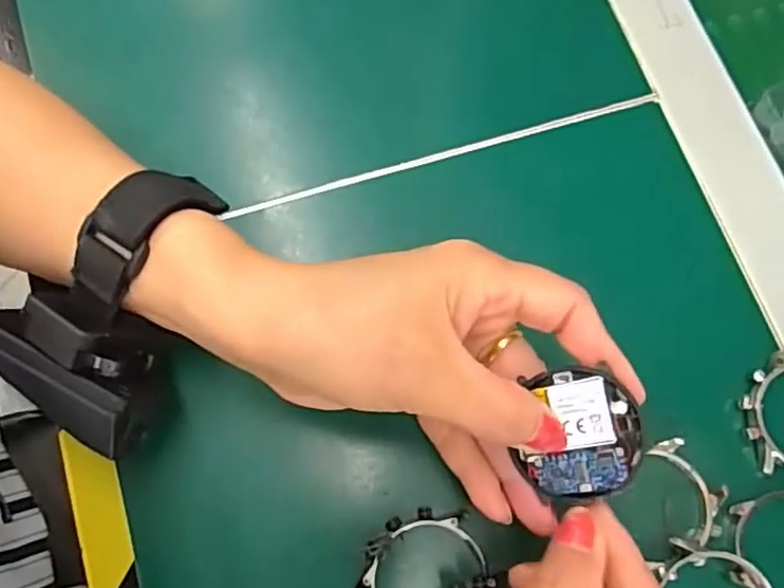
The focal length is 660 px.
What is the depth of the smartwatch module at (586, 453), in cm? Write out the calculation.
Edge pixels: (576, 367), (576, 505)
Real size ≈ 4.5 cm
Size in the image = 505 − 367 = 138 px
Depth = focal length × real size ÷ size in the image = 660 × 4.5 ÷ 138 = 21.5 cm
